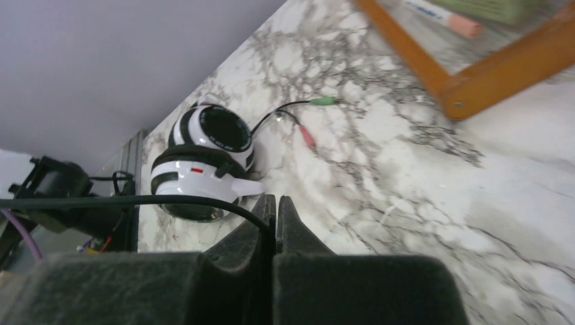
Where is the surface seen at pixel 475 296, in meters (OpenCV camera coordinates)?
(0.111, 0.079, 0.173)

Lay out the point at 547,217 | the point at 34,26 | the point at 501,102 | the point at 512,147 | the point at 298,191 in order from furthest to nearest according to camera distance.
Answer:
the point at 34,26 > the point at 298,191 > the point at 501,102 > the point at 512,147 > the point at 547,217

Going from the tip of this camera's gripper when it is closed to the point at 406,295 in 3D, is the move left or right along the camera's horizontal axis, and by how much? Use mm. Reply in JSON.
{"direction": "right", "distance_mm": 18}

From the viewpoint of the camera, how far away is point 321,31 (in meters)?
0.46

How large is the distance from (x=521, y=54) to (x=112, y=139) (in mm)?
771

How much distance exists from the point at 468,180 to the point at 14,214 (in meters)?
0.54

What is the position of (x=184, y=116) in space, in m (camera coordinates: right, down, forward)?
(-0.116, -0.054, 0.327)

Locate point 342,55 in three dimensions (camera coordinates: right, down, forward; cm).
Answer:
(7.0, -14.5, 38.9)

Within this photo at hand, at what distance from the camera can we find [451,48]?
281 millimetres

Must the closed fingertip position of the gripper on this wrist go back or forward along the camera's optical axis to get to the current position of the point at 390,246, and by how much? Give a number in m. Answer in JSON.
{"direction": "forward", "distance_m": 0.068}

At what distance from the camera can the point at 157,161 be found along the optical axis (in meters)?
0.30

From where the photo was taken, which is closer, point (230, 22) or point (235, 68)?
point (235, 68)

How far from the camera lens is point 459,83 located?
212mm

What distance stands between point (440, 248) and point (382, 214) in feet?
0.16

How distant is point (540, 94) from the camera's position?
21.3 cm

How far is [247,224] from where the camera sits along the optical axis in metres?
0.10

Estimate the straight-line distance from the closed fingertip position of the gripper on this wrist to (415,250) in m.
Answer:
0.12

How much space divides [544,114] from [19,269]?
0.97 meters

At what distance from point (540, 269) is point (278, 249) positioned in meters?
0.17

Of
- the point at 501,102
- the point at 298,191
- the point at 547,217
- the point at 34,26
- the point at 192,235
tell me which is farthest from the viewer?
the point at 34,26

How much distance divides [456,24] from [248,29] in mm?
514

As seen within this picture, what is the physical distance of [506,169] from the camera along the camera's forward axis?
199mm

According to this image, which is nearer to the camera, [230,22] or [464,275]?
[464,275]

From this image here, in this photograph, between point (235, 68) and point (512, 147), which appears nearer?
point (512, 147)

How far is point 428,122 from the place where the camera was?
256 millimetres

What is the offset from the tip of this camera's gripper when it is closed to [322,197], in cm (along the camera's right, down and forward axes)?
(3.7, 1.3, 13.1)

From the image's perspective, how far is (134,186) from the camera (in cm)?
55.8
